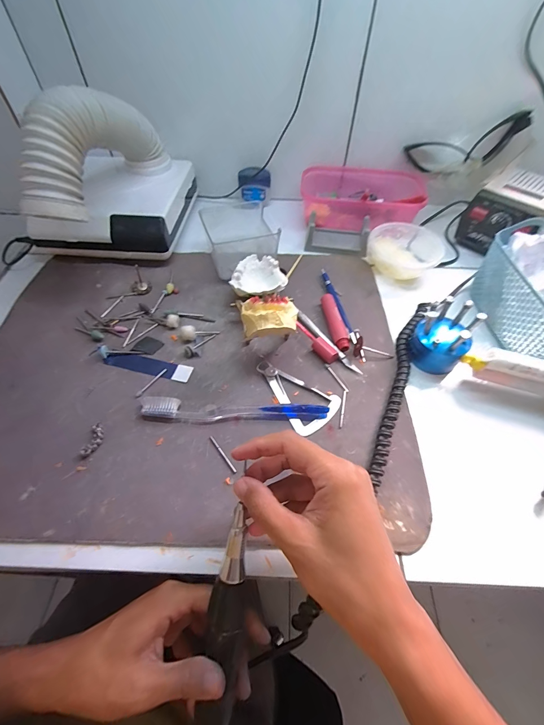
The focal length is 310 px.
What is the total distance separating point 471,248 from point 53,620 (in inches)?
27.97

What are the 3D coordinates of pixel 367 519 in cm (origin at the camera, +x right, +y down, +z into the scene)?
(5.6, 9.2, 18.4)

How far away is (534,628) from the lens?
2.560ft

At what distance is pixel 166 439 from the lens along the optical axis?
12.20 inches

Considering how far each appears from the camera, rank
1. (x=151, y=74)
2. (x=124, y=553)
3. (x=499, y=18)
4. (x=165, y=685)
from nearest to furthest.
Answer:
(x=165, y=685) → (x=124, y=553) → (x=499, y=18) → (x=151, y=74)

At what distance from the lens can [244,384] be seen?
35.0cm

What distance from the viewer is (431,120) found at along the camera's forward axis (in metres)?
0.502

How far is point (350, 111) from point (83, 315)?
0.490 meters

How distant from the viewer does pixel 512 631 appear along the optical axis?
0.801 metres

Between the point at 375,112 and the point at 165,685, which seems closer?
the point at 165,685

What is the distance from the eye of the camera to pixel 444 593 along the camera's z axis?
35.28 inches

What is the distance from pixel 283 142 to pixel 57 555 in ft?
1.931

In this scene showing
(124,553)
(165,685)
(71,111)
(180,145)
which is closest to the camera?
(165,685)

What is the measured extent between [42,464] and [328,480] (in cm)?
26.8

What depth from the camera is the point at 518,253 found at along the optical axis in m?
0.362

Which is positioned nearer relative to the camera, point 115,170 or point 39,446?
point 39,446

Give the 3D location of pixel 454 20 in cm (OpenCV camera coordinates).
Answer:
(23.9, -44.8, 41.0)

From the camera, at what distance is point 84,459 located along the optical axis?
0.296 metres

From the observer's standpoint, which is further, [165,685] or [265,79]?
[265,79]

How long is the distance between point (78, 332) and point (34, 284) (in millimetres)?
122

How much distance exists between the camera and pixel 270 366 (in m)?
0.358

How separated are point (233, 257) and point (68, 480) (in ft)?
1.057

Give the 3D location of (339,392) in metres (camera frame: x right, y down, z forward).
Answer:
(0.075, 0.033, 0.347)
